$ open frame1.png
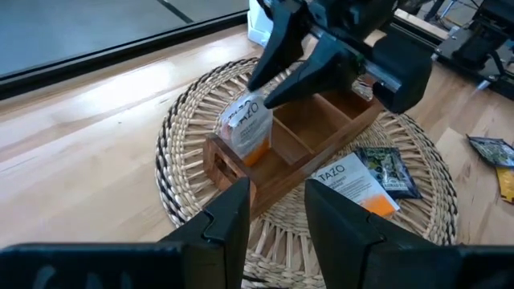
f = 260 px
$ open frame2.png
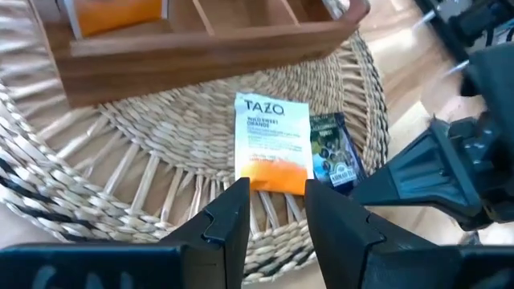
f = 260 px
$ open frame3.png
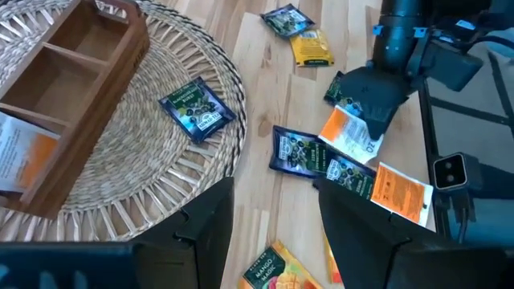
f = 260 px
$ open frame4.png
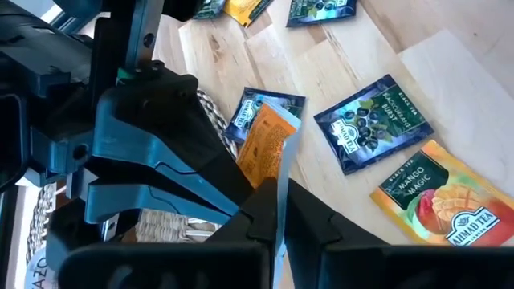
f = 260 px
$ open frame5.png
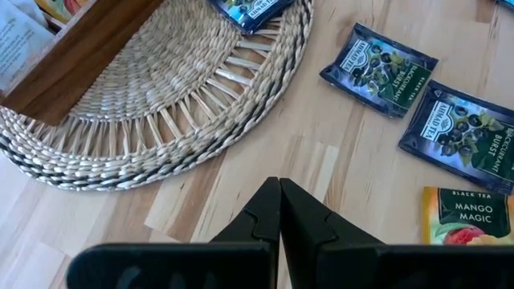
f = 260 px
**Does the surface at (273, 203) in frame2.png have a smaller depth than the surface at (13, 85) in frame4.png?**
No

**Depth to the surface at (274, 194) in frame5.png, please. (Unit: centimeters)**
8.7 centimetres

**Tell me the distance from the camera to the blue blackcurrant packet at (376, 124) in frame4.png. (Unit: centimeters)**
21.9 centimetres

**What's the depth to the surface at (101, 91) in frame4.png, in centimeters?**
11.3 centimetres

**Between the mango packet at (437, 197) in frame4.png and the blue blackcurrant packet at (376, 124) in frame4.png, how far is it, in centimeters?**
7.1 centimetres

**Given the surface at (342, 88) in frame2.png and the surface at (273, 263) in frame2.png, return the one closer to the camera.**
The surface at (273, 263) in frame2.png

